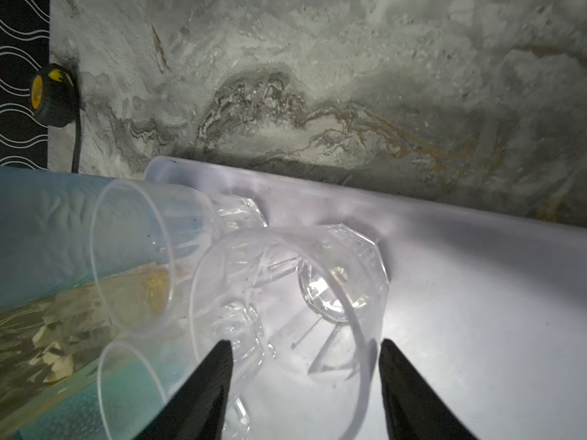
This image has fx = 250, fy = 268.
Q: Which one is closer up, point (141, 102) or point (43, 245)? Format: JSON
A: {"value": "point (43, 245)"}
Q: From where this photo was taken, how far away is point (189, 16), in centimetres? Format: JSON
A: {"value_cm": 23.2}
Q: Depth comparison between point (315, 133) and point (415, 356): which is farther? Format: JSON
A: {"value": "point (315, 133)"}
